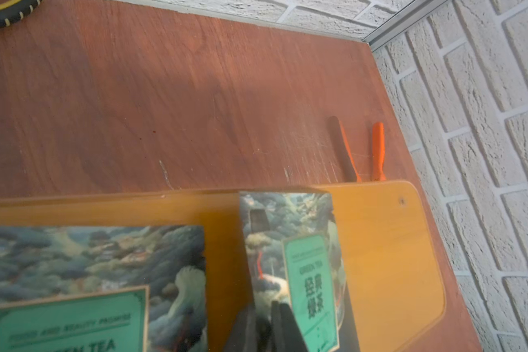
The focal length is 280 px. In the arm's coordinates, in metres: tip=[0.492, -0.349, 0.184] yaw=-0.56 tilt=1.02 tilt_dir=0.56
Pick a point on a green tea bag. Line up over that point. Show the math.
Green tea bag: at (298, 270)
Where the gripper would land: (238, 310)
Error right in the image: about 0.013 m
Error up in the image: about 0.013 m
Image right, in the arm's axes = (cos(yaw), sin(yaw)) = (cos(-0.56), sin(-0.56)) = (0.847, -0.531)
Image up, in the arm's axes = (-sin(yaw), cos(yaw)) = (0.531, 0.847)
Move = error right * image right + error up * image up = 0.013 * (0.847, -0.531) + 0.013 * (0.531, 0.847) = (0.018, 0.004) m
New position = tip + move = (0.492, -0.349) + (0.018, 0.004) = (0.510, -0.345) m
Length of the move = sqrt(0.018^2 + 0.004^2) = 0.018 m
Lined up before the move (within 0.02 m)? 0.018 < 0.02, so yes
